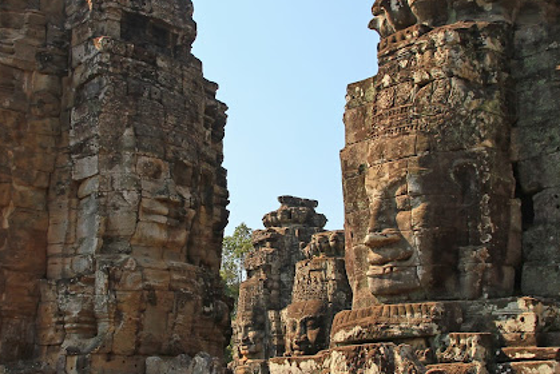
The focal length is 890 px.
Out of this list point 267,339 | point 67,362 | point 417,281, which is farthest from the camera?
point 267,339

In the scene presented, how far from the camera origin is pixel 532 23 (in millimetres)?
7996

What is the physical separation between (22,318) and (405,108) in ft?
25.0

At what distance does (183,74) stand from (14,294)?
421cm

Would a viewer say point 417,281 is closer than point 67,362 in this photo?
Yes

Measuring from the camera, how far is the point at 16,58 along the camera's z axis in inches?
534

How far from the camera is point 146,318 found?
12.5 metres

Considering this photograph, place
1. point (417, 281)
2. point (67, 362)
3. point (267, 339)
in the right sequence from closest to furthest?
1. point (417, 281)
2. point (67, 362)
3. point (267, 339)

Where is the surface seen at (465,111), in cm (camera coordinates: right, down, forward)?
(155, -63, 745)

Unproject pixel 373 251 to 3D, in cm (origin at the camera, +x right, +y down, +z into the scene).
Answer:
(80, 55, 756)

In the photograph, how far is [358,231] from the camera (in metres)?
7.99

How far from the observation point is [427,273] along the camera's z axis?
7253mm

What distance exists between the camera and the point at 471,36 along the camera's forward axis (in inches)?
302

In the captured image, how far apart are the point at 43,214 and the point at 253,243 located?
1479cm

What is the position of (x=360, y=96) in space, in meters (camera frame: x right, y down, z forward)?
(0.74, -0.83, 8.22)

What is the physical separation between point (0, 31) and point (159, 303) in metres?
4.97

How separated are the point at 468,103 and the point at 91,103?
716 centimetres

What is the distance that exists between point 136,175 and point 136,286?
1583 mm

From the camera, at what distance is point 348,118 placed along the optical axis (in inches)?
327

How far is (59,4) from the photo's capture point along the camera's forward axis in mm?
14305

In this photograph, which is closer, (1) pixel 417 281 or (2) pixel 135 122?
(1) pixel 417 281

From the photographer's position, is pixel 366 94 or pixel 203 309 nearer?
pixel 366 94

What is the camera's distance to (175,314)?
1280 cm
